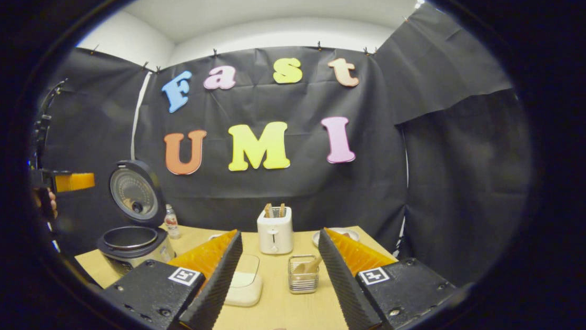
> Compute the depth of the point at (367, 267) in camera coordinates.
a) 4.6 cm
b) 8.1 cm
b) 8.1 cm
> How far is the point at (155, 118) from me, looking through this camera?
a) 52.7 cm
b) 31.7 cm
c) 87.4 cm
c) 87.4 cm
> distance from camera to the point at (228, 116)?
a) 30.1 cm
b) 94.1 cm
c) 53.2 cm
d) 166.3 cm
b) 94.1 cm
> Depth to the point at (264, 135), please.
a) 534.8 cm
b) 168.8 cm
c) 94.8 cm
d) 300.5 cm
c) 94.8 cm
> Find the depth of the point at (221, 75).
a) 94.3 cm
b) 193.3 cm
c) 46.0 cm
a) 94.3 cm
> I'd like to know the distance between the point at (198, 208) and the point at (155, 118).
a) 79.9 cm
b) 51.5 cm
a) 79.9 cm
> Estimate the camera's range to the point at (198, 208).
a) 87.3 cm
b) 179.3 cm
a) 87.3 cm
